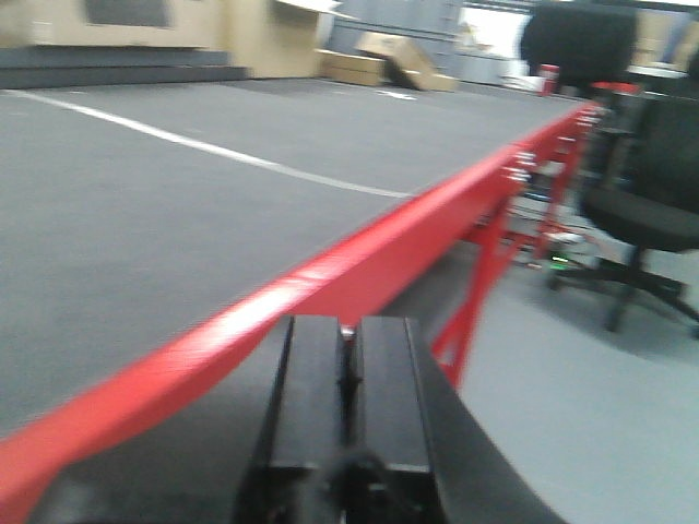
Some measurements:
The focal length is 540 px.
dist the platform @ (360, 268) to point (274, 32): 1.334m
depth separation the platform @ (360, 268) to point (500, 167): 0.499m
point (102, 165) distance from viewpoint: 0.708m
